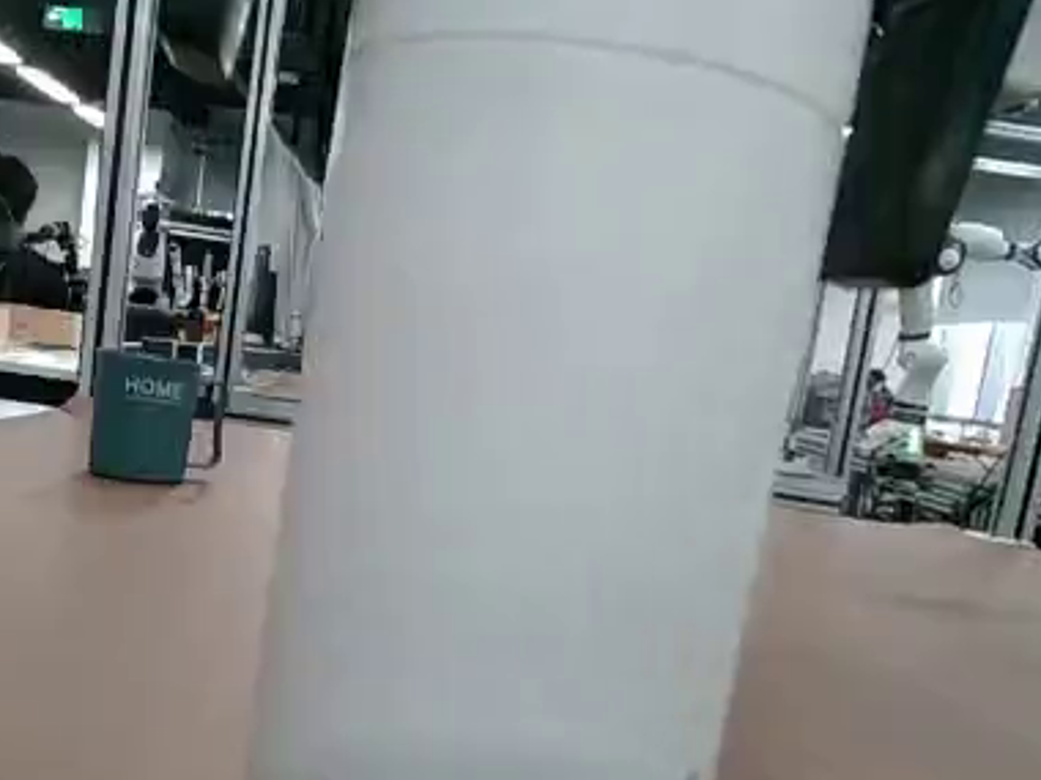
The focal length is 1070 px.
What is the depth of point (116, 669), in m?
0.405
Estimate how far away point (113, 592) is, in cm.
51.0
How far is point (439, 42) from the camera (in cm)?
11.1
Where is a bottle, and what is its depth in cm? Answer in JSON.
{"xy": [606, 53], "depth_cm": 10.5}
